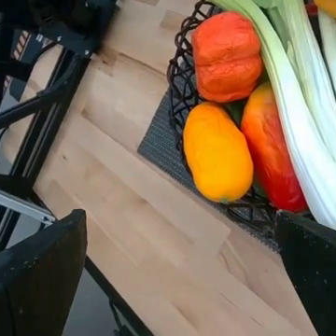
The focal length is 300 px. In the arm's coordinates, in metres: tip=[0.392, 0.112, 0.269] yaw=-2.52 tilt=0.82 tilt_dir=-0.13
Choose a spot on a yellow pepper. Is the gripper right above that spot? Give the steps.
Yellow pepper: at (218, 152)
Where the gripper would land: (327, 220)
Gap right in the picture: about -0.055 m
Gap up in the picture: about 0.058 m
Picture right, in the arm's axes = (cos(yaw), sin(yaw)) = (cos(-2.52), sin(-2.52)) = (-0.813, -0.582)
Picture up, in the arm's axes = (-sin(yaw), cos(yaw)) = (0.582, -0.813)
Move = gap right * picture right + gap up * picture up = -0.055 * (-0.813, -0.582) + 0.058 * (0.582, -0.813) = (0.078, -0.015) m
Target = tip + move = (0.392, 0.112) + (0.078, -0.015) = (0.470, 0.097) m
Distance to move = sqrt(0.078^2 + (-0.015)^2) = 0.079 m
Lined up (within 0.02 m)? 0.079 >= 0.02, so no
